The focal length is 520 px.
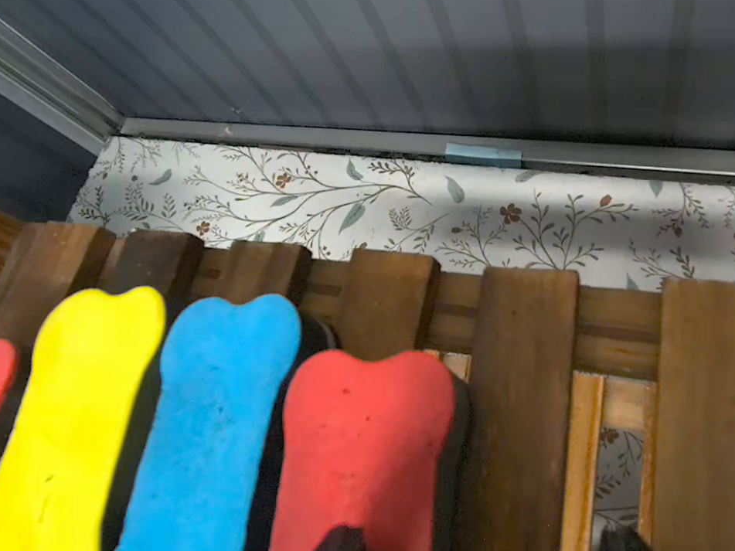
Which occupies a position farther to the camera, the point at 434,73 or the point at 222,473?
the point at 434,73

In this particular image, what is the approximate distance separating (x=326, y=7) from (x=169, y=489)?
0.36m

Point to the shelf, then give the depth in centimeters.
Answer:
[717, 412], 9.6 centimeters

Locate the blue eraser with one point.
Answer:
(202, 470)

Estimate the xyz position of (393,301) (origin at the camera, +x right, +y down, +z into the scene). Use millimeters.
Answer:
(8, 6, 140)

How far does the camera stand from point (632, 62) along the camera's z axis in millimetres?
324

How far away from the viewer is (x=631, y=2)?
28.5 centimetres

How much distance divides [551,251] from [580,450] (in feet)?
1.03

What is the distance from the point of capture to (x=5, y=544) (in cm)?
13.7

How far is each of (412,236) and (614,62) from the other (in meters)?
0.22

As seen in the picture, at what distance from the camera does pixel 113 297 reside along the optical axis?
0.502 ft

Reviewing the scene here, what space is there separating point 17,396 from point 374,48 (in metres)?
0.34

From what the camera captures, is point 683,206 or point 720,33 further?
point 683,206

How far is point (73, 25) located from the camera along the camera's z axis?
55.3 cm

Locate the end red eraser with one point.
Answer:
(362,437)

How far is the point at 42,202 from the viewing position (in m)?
0.69

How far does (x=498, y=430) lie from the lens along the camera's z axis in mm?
114

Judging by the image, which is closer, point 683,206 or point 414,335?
point 414,335

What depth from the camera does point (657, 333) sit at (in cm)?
11.2

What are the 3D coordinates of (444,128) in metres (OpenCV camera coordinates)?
(0.074, -0.129, 0.483)
